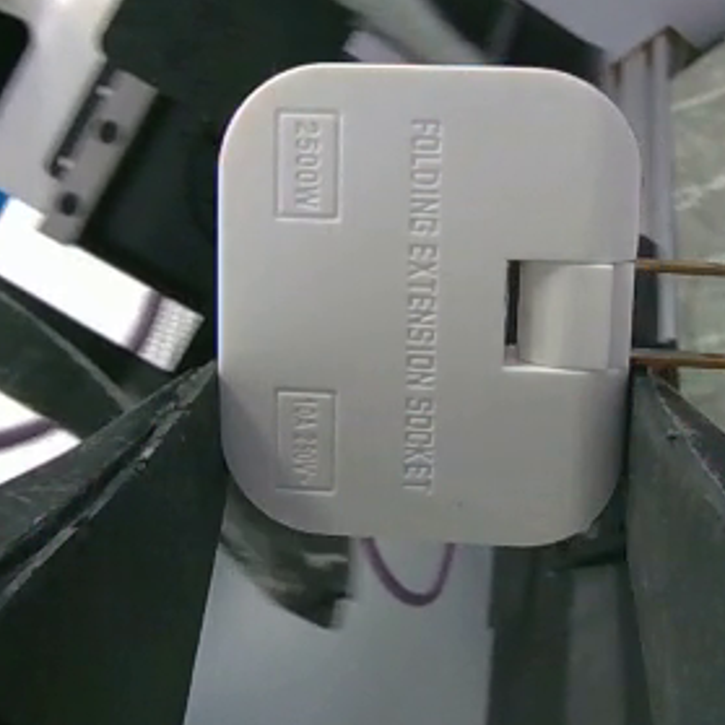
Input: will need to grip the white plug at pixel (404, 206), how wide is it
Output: 2.2 inches
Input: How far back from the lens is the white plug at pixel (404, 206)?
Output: 5.3 inches
